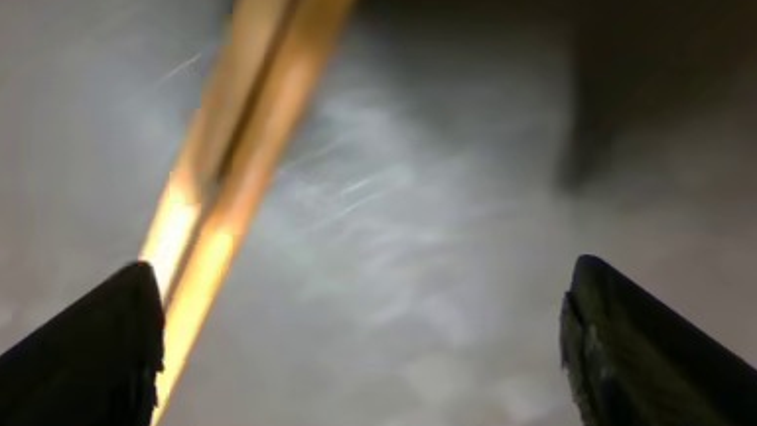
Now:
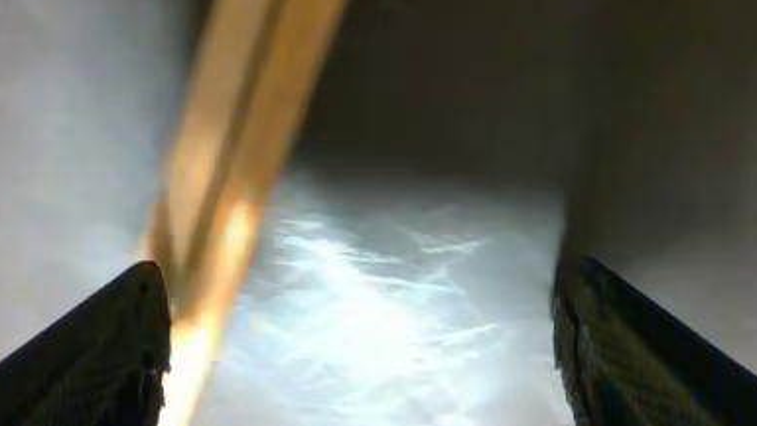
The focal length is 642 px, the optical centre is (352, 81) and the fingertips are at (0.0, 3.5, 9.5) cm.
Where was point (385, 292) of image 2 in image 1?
[419, 164]
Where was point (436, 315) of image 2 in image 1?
[461, 188]
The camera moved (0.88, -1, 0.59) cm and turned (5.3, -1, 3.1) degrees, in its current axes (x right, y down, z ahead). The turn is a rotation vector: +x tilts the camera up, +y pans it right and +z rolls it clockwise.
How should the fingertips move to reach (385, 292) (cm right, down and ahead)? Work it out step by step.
Same point in image 1: (419, 164)
Lens distortion: small
With the camera's turn undone = (419, 164) rotated by (-5.3, 1, -3.1) degrees = (438, 221)
Disparity in y = 221 − 292 = -71 px
Pixels from centre = 221 − 81 = 140 px
Depth = (focal length × move down − pixels from centre × move ahead) / disparity = (642 × (-1) − 140 × 0.59) / (-71) = (-642 − 82.6) / (-71) = -724.6 / (-71) = 10.2 cm
Right of the camera = (x − centre x) × depth / focal length = (385 − 352) × 10.2 / 642 = 0.5 cm
Down from the camera = (y − centre y) × depth / focal length = (292 − 81) × 10.2 / 642 = 3.4 cm
From the fingertips = (right, down, depth) − fingertips = (0.5, 3.4, 10.2) − (0.0, 3.5, 9.5) = (0.5, -0.1, 0.7) cm
Between the fingers? maybe
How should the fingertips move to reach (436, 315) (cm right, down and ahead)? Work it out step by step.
Same point in image 1: (461, 188)
Lens distortion: small
With the camera's turn undone = (461, 188) rotated by (-5.3, 1, -3.1) degrees = (482, 244)
Disparity in y = 244 − 315 = -71 px
Pixels from centre = 244 − 81 = 163 px
Depth = (focal length × move down − pixels from centre × move ahead) / disparity = (642 × (-1) − 163 × 0.59) / (-71) = (-642 − 96.17) / (-71) = -738.17 / (-71) = 10.4 cm
Right of the camera = (x − centre x) × depth / focal length = (436 − 352) × 10.4 / 642 = 1.4 cm
Down from the camera = (y − centre y) × depth / focal length = (315 − 81) × 10.4 / 642 = 3.8 cm
From the fingertips = (right, down, depth) − fingertips = (1.4, 3.8, 10.4) − (0.0, 3.5, 9.5) = (1.4, 0.3, 0.9) cm
Between the fingers? maybe
